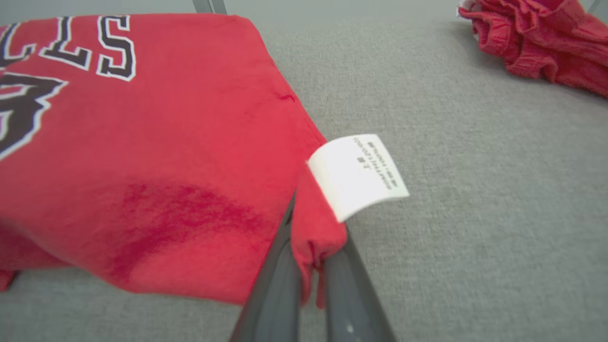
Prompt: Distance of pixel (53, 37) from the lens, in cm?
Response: ~14.6 centimeters

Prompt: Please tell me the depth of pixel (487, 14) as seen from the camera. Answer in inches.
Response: ~8.1 inches

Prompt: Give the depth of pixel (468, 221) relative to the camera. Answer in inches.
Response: ~4.8 inches

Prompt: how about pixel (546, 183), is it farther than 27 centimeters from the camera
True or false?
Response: false

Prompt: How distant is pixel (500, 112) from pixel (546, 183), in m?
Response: ~0.063 meters

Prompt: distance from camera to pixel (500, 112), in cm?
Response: ~17.0 centimeters

